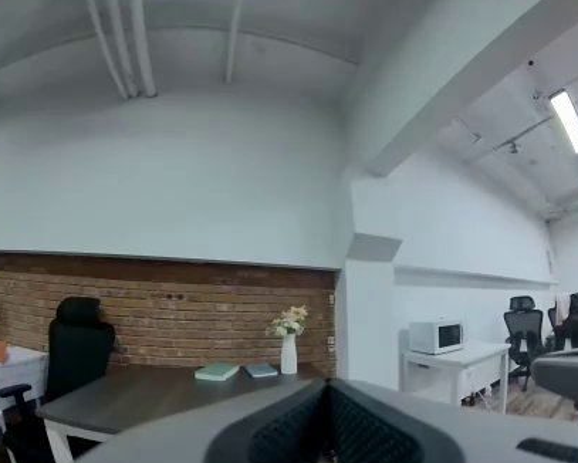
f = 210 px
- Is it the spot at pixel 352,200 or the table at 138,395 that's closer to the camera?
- The table at 138,395 is in front.
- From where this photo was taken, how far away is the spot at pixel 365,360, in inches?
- About 44.4 inches from the camera.
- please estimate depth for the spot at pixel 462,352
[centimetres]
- The camera is 106.0 centimetres from the spot at pixel 462,352.
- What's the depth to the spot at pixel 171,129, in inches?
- Somewhere near 57.7 inches.
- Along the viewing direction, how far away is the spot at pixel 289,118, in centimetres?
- 174.4 centimetres, roughly.
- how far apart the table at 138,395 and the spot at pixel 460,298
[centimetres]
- 262.0 centimetres
